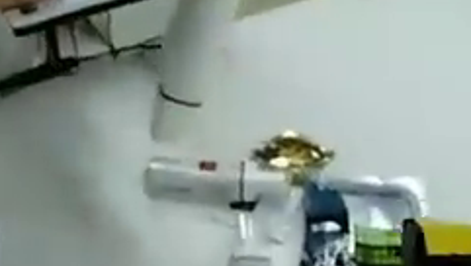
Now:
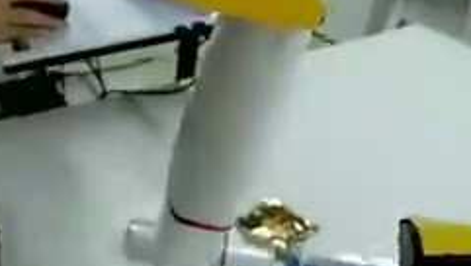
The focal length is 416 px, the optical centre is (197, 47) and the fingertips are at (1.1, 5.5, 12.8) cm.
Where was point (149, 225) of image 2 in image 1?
[168, 163]
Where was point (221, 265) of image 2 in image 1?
[241, 193]
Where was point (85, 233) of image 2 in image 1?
[104, 177]
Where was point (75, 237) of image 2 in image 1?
[95, 182]
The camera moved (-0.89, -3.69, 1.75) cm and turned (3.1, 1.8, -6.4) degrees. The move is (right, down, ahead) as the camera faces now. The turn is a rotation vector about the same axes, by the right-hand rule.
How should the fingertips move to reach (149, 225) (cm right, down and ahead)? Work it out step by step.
In image 1: (168, 163)
Lens distortion: too large to triangulate
Depth by eye ≈ 32.7 cm
Right of the camera ≈ -4.1 cm
Down from the camera ≈ 15.0 cm
Offset = (right, down, depth) - fingertips = (-4.1, 15.0, 32.7) - (1.1, 5.5, 12.8) = (-5.2, 9.5, 19.9) cm
Would the fingertips close on that exact spot? no
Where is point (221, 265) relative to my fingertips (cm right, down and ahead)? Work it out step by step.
In image 1: (241, 193)
Lens distortion: too large to triangulate
Depth by eye ≈ 30.6 cm
Right of the camera ≈ 2.0 cm
Down from the camera ≈ 17.7 cm
Offset = (right, down, depth) - fingertips = (2.0, 17.7, 30.6) - (1.1, 5.5, 12.8) = (0.9, 12.2, 17.8) cm
Would the fingertips close on that exact spot? no
